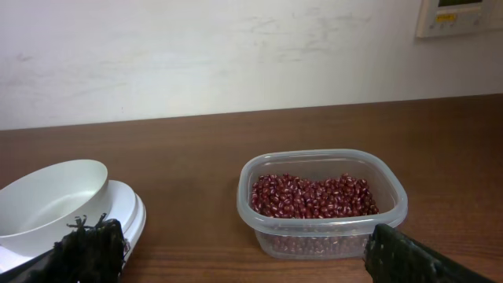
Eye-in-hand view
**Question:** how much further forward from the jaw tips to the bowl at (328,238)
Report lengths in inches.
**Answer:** about 4.1 in

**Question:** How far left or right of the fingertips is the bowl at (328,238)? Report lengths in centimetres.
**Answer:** right 7.3 cm

